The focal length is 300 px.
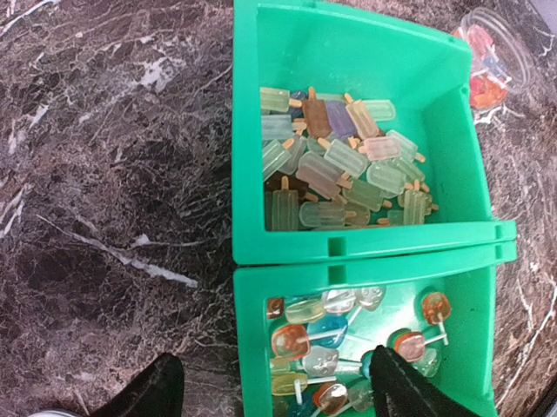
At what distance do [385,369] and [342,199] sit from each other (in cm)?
11.2

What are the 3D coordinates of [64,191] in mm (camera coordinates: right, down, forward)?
(-132, -12, 159)

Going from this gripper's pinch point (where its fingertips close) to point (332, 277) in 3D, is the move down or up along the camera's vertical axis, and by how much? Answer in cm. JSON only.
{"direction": "up", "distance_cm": 3.1}

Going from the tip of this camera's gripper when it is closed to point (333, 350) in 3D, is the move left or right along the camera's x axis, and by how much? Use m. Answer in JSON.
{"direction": "right", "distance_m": 0.035}

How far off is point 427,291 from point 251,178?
0.162 metres

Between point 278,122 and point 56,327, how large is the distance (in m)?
0.193

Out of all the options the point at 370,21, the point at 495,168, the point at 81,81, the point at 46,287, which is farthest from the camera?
the point at 495,168

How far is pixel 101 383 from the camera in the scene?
0.145m

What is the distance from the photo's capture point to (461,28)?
0.603 feet

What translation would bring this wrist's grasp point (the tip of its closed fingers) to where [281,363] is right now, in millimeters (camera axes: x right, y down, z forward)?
(3, 35, 64)

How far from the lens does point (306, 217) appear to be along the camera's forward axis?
0.172 m

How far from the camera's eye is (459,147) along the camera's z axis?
0.177 metres

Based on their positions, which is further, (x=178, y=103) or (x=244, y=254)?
(x=178, y=103)

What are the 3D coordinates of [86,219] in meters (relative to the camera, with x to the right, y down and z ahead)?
(-0.113, 0.006, 0.159)

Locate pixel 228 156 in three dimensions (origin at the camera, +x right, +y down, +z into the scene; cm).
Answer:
(-2.6, -3.3, 18.0)

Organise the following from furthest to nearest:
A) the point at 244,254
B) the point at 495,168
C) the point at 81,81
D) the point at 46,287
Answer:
the point at 495,168 > the point at 81,81 > the point at 46,287 > the point at 244,254

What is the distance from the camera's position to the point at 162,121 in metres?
0.176

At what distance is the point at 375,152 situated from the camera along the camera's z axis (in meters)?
0.185

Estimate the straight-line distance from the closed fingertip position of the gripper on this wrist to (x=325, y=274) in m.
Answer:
0.036

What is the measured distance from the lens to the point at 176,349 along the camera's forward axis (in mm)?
158

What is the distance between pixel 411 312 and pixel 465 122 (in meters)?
0.136

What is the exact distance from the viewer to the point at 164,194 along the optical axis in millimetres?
171

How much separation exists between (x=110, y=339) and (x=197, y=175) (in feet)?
0.377

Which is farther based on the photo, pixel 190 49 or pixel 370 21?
pixel 190 49

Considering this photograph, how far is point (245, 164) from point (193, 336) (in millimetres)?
115

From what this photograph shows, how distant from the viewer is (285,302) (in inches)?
6.29

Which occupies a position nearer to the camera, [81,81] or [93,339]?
[93,339]
